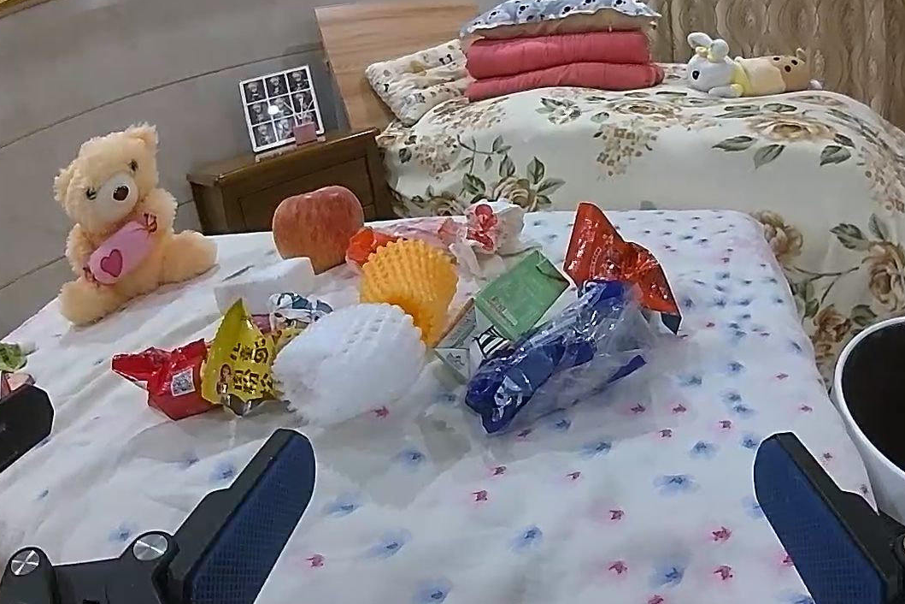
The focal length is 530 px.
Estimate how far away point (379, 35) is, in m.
1.679
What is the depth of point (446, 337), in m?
0.279
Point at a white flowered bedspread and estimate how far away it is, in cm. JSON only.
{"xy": [841, 194], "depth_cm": 80.7}
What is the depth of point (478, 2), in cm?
216.0
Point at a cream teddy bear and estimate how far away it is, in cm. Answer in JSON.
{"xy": [124, 248], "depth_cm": 43.3}
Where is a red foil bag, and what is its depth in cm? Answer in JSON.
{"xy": [598, 252], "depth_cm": 31.9}
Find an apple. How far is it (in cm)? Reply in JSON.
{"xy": [314, 225], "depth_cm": 44.4}
